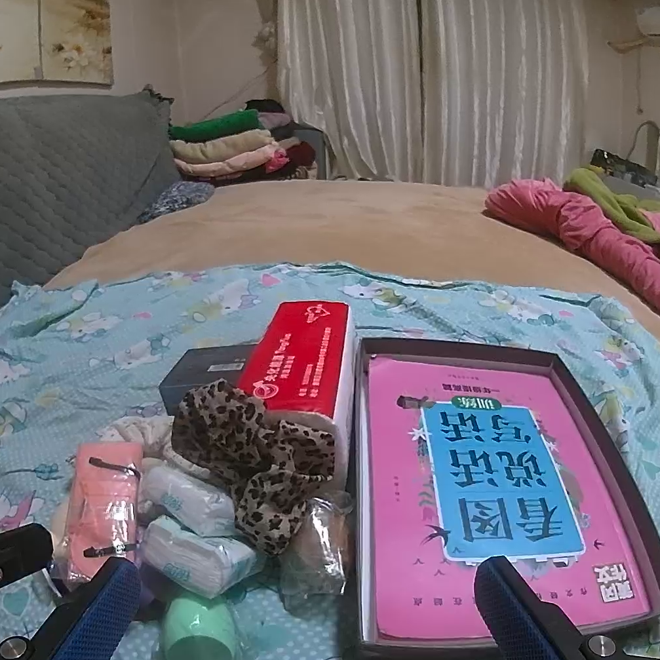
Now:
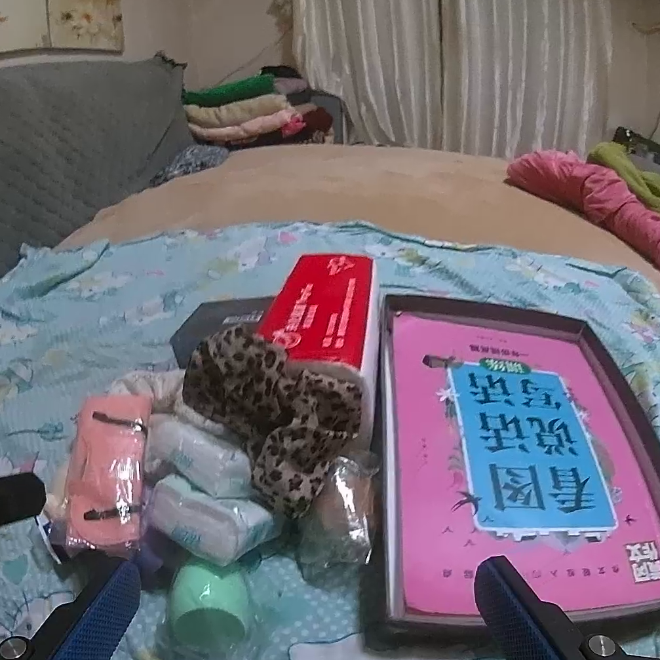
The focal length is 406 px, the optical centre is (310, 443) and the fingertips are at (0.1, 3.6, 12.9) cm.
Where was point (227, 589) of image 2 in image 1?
[214, 619]
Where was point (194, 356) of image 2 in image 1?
[181, 406]
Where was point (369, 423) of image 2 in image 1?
[343, 465]
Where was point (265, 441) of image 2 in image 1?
[246, 485]
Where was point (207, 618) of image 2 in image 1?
[197, 645]
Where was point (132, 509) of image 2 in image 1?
[127, 547]
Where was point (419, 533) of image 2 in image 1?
[391, 565]
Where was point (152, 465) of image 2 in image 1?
[144, 506]
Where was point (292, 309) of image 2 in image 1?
[271, 359]
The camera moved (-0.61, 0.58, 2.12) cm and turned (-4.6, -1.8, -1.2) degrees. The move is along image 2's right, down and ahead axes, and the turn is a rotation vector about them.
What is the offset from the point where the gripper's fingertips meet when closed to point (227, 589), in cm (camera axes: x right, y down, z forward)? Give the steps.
Match in image 1: (214, 619)
Lens distortion: too large to triangulate
Depth by eye ≈ 18.3 cm
Right of the camera ≈ -4.0 cm
Down from the camera ≈ 7.0 cm
Offset = (right, down, depth) - fingertips = (-4.0, 7.0, 18.3) - (0.1, 3.6, 12.9) = (-4.1, 3.4, 5.4) cm
Between the fingers? no
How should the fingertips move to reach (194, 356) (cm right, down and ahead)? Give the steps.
Match in image 1: (181, 406)
Lens distortion: too large to triangulate
Depth by eye ≈ 21.4 cm
Right of the camera ≈ -6.4 cm
Down from the camera ≈ -4.8 cm
Offset = (right, down, depth) - fingertips = (-6.4, -4.8, 21.4) - (0.1, 3.6, 12.9) = (-6.5, -8.4, 8.5) cm
Between the fingers? no
